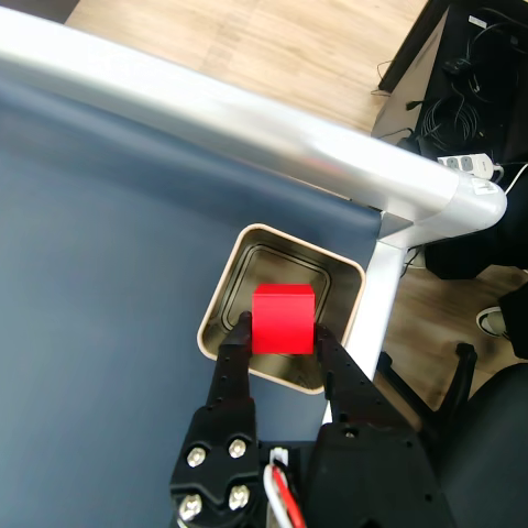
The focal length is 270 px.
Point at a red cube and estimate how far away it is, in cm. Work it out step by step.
Location: (283, 319)
Edge pixels: (252, 319), (315, 319)
Apparent size = 315 - 252 = 63 px
Actual size ≈ 3.4 cm
Depth = focal length · actual size / apparent size = 270 · 3.4 / 63 = 14.6 cm
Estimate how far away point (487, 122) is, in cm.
54.1
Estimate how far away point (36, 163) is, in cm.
24.3
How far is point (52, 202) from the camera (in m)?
0.24
